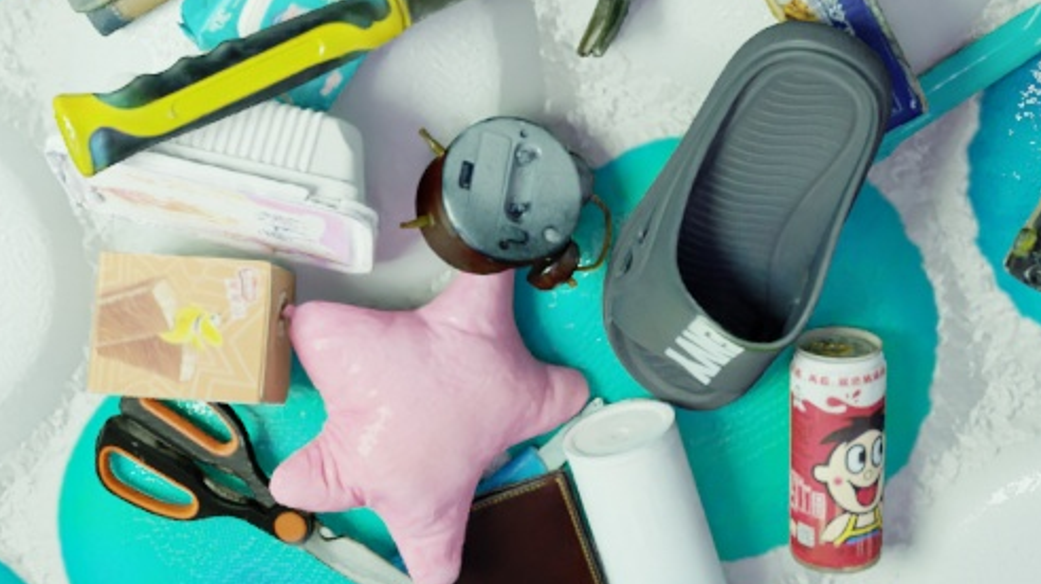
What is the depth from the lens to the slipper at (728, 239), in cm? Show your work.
Opposite edges: (864, 43), (642, 387)
True size parallel to the image plane ≈ 21.6 cm
Size in pixels = √((864 − 642)² + (387 − 43)²) = 409 px
Focal length ≈ 1940 px
Distance = focal length × true size ÷ size in pixels = 1940 × 21.6 ÷ 409 = 102.5 cm
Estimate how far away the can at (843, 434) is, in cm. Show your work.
Opposite edges: (839, 327), (836, 571)
True size parallel to the image plane ≈ 13.9 cm
Size in pixels = √((839 − 836)² + (571 − 327)²) = 244 px
Distance = focal length × true size ÷ size in pixels = 1940 × 13.9 ÷ 244 = 110.5 cm
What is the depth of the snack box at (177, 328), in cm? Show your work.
Opposite edges: (90, 329), (287, 329)
True size parallel to the image plane ≈ 10.9 cm
Size in pixels = 287 − 90 = 197 px
Distance = focal length × true size ÷ size in pixels = 1940 × 10.9 ÷ 197 = 107.3 cm
